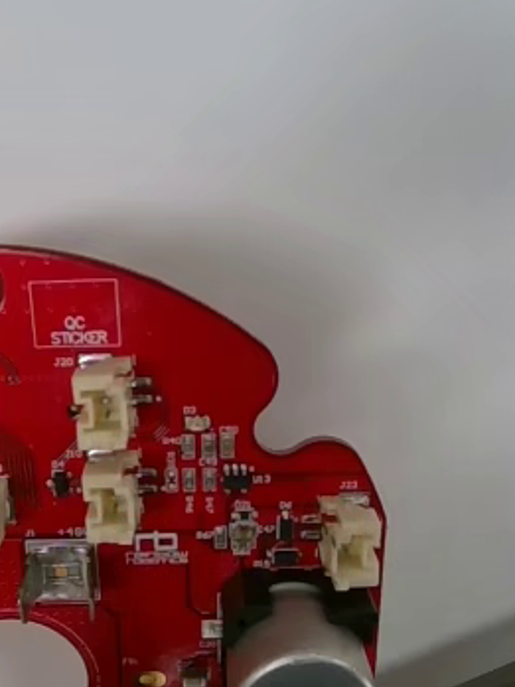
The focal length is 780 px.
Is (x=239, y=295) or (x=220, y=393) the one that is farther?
(x=239, y=295)

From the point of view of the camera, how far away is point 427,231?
125mm

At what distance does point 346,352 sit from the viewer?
0.127m

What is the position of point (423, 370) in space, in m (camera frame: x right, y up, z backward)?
(0.027, -0.005, -0.131)

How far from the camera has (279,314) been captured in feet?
0.403

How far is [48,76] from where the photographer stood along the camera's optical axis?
10.7cm

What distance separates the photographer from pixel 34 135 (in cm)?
10.8

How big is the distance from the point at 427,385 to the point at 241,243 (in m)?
0.040

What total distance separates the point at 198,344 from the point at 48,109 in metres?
0.043

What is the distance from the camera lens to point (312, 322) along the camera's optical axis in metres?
0.125

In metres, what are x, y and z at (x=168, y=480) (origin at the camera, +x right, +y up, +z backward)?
(-0.011, -0.017, -0.093)

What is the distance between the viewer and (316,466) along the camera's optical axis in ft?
0.313

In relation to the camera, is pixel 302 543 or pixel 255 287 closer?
pixel 302 543

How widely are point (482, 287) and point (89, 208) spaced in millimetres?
63

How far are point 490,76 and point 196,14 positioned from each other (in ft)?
0.144

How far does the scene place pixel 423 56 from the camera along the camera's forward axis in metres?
0.118

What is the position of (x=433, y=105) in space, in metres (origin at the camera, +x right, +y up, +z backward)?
(0.025, 0.034, -0.120)

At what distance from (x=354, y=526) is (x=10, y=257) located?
0.050 meters

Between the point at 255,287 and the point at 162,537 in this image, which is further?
the point at 255,287

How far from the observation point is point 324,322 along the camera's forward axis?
125 mm

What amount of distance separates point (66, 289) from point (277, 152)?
0.146 ft
